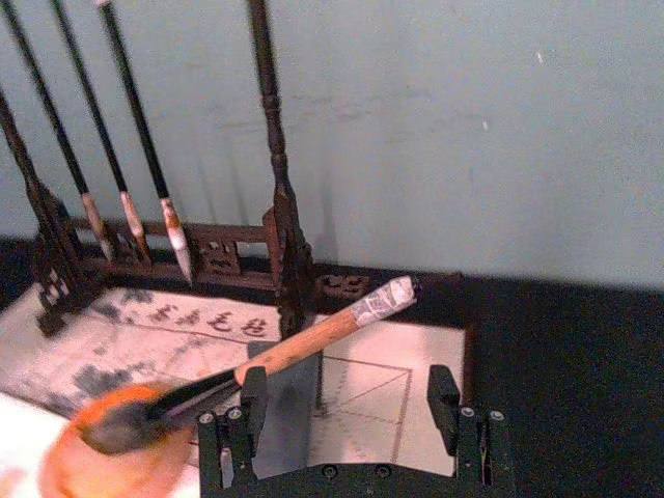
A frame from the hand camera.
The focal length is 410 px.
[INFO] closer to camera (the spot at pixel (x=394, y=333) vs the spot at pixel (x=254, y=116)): The spot at pixel (x=394, y=333)
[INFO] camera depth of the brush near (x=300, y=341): 21.8 cm
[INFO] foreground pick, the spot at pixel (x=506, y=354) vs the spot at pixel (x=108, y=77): The spot at pixel (x=506, y=354)
